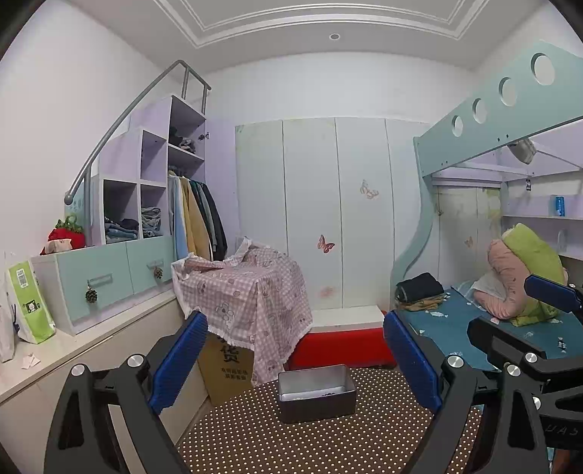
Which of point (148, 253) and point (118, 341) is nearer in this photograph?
point (118, 341)

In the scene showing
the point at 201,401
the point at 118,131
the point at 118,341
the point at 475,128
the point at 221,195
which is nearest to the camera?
the point at 118,341

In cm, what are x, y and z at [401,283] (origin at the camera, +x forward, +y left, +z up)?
(153.8, -78.8, -33.0)

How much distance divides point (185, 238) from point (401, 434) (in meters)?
1.293

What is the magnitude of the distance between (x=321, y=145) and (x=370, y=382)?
5.304 ft

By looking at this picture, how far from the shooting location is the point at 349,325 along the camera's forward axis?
1429 millimetres

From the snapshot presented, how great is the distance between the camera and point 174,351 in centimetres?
8.1

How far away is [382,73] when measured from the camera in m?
1.592

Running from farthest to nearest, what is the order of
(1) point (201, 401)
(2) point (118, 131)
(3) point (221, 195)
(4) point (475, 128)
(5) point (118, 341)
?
(3) point (221, 195)
(2) point (118, 131)
(1) point (201, 401)
(4) point (475, 128)
(5) point (118, 341)

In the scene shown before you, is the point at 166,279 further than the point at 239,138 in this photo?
No

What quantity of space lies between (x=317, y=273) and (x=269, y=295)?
2.453 ft

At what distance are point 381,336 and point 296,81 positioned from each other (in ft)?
6.795

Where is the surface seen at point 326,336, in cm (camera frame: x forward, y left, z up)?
(140.5, -22.0, -63.4)

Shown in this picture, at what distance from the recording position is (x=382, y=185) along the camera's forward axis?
1646mm

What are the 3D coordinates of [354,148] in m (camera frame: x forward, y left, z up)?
(1.656, -0.477, 0.680)

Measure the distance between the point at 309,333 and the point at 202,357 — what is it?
2.297 feet

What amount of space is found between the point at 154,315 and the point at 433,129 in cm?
189.5

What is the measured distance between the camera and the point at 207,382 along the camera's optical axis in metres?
1.121

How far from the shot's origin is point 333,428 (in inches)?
12.64

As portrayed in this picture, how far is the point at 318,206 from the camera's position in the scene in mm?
1718

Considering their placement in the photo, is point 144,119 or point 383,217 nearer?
point 144,119

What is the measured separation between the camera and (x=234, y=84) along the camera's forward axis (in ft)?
5.736

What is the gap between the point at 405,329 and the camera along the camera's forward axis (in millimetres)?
88
